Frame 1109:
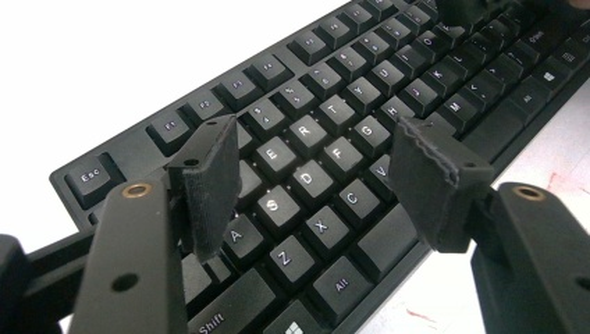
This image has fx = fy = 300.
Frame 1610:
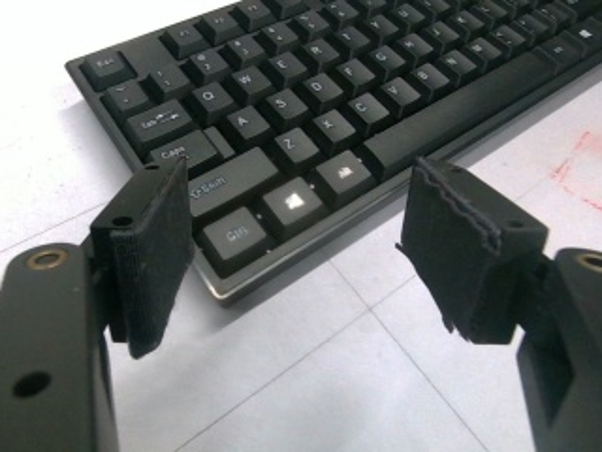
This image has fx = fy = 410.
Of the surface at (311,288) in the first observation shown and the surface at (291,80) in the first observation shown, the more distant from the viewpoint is the surface at (291,80) in the first observation shown.
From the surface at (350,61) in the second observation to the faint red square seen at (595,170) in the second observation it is 12 cm.
